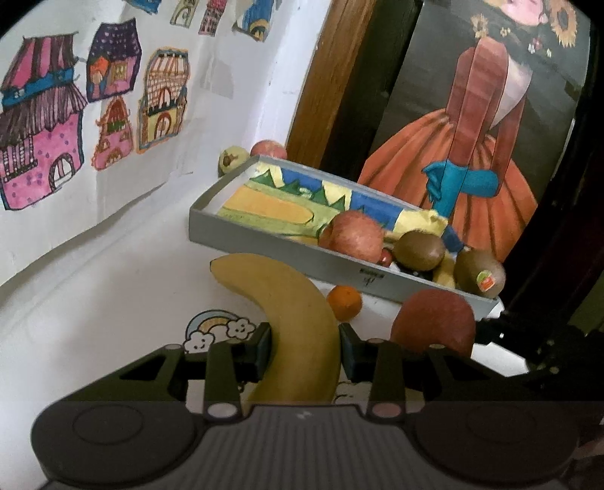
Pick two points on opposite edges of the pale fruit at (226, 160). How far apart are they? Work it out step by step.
True size ≈ 5.3 cm
Edges: (217, 168), (244, 148)
Size in pixels = sqrt((244 - 217)^2 + (168 - 148)^2) = 34 px
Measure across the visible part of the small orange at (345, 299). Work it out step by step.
True size ≈ 3.0 cm
Edges: (338, 285), (354, 317)
Size in pixels = sqrt((354 - 338)^2 + (317 - 285)^2) = 36 px
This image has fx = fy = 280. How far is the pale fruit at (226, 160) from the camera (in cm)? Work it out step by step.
Distance from the camera = focal length * true size / size in pixels = 280 * 5.3 / 34 = 43.6 cm
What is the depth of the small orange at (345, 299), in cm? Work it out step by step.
Distance from the camera = focal length * true size / size in pixels = 280 * 3.0 / 36 = 23.3 cm
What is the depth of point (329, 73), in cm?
43.9
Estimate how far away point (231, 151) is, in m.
0.41
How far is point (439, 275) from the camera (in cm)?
30.0
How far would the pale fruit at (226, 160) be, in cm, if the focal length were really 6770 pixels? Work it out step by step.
Distance from the camera = focal length * true size / size in pixels = 6770 * 5.3 / 34 = 1055.3 cm
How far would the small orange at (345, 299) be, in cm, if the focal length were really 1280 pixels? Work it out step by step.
Distance from the camera = focal length * true size / size in pixels = 1280 * 3.0 / 36 = 106.7 cm
